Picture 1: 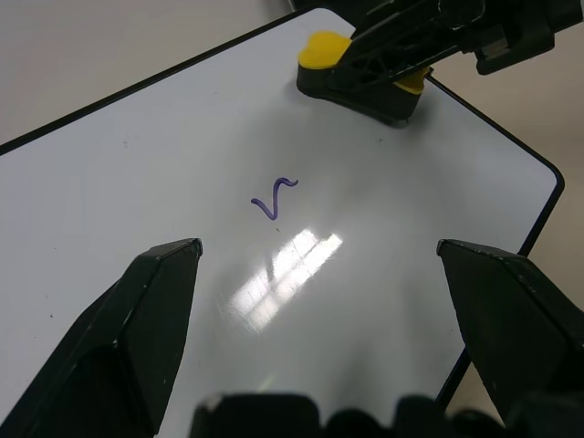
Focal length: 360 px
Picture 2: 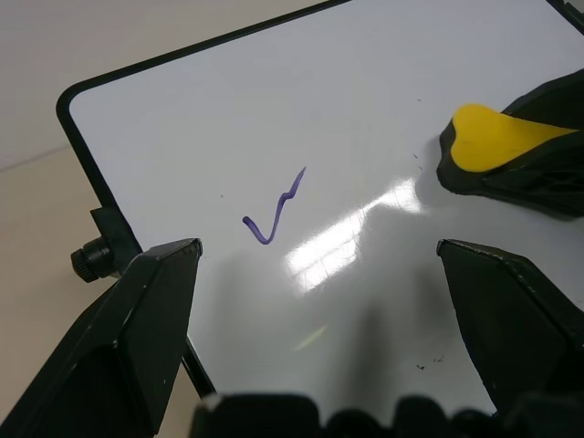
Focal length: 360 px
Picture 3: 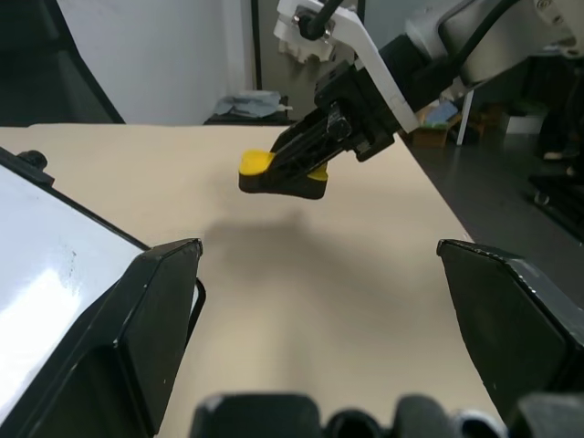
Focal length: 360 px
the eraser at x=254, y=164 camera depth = 24.7 centimetres
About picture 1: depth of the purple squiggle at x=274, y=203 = 16.6 centimetres
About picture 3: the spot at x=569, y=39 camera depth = 18.7 centimetres
